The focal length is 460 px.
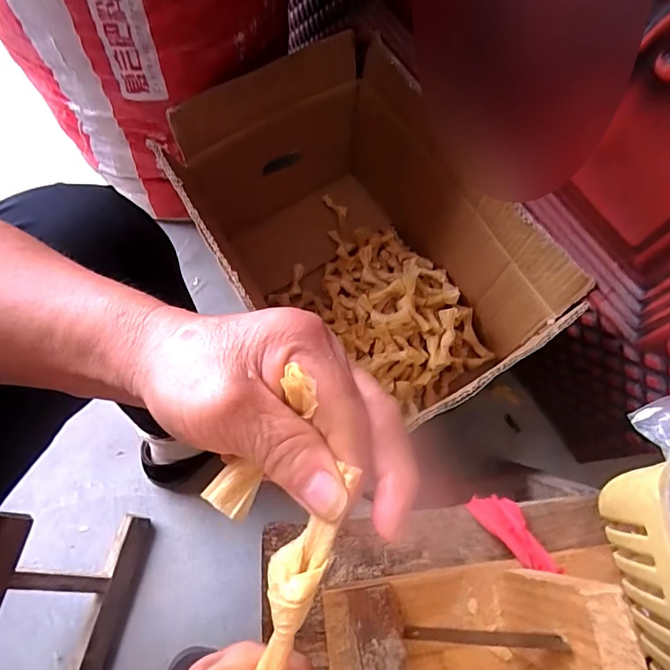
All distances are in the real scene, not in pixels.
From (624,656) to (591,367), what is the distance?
418 millimetres

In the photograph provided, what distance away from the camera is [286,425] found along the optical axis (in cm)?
16.8

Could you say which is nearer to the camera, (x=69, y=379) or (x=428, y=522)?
(x=69, y=379)

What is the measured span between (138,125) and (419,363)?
0.49 meters

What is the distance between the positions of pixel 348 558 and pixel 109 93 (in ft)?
1.84

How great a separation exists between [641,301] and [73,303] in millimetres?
478

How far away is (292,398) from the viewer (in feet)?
0.55

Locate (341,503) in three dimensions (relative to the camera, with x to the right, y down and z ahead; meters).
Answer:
(0.002, 0.060, 0.165)

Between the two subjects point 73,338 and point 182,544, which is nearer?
point 73,338

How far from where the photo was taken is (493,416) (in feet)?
2.26

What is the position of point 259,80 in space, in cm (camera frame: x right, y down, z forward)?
(-9.1, -30.7, 55.5)

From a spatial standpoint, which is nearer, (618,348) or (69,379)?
(69,379)

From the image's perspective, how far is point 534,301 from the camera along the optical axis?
1.814 feet

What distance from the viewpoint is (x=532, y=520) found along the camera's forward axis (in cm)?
31.7

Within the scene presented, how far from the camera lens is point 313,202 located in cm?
81.5

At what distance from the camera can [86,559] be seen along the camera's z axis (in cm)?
61.5

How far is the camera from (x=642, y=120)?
348 millimetres

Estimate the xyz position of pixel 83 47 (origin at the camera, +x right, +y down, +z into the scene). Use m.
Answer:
(-0.261, -0.298, 0.477)

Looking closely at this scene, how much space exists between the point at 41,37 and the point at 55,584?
2.008 ft

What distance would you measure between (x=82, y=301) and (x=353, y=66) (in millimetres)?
559

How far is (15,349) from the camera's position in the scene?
21.7 cm

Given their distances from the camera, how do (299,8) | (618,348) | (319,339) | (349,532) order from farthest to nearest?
(299,8), (618,348), (349,532), (319,339)

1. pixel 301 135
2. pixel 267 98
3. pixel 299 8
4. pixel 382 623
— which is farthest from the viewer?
pixel 299 8
